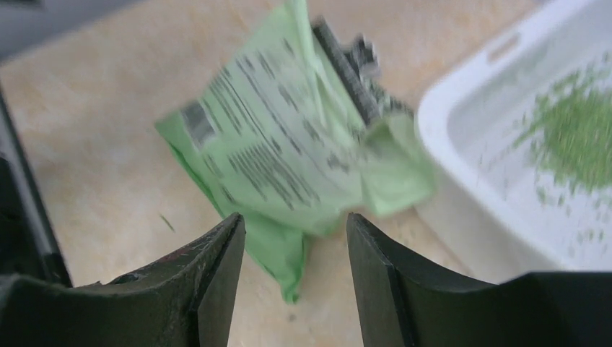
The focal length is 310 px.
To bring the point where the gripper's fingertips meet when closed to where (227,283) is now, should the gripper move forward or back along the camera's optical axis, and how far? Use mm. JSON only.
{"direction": "back", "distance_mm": 35}

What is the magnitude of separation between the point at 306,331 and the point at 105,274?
0.698 feet

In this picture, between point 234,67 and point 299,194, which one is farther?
point 234,67

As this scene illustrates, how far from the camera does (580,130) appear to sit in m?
0.361

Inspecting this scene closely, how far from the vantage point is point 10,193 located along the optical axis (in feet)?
1.150

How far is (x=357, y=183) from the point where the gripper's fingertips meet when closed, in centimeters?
12.9

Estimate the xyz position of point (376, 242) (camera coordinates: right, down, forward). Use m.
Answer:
(0.023, 0.022, 0.104)

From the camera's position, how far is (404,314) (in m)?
0.071

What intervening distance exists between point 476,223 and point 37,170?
47.1 cm

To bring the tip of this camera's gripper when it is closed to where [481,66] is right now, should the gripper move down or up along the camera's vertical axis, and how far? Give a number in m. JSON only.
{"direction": "up", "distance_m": 0.100}

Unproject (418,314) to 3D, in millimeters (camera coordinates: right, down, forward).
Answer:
(23, 28, 64)

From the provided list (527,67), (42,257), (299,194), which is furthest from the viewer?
(42,257)

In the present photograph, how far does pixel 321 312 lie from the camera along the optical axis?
297 mm

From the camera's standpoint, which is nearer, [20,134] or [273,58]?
[273,58]

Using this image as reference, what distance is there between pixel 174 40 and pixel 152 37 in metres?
0.035

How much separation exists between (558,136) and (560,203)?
0.275ft

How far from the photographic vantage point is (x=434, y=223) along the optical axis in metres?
0.304

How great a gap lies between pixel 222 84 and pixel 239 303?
0.215 meters

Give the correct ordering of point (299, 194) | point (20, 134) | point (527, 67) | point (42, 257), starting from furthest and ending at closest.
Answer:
point (20, 134) > point (42, 257) > point (527, 67) > point (299, 194)

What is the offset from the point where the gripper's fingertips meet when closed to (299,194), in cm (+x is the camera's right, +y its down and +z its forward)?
(-0.1, -0.4, 11.4)

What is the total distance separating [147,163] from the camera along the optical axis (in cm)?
36.8

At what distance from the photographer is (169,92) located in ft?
1.345

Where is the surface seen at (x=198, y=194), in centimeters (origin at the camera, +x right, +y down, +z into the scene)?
(-12.1, 2.1, 35.0)

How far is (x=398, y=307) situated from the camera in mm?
75

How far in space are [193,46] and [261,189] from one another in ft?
0.957

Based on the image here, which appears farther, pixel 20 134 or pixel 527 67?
pixel 20 134

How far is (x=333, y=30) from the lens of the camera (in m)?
0.446
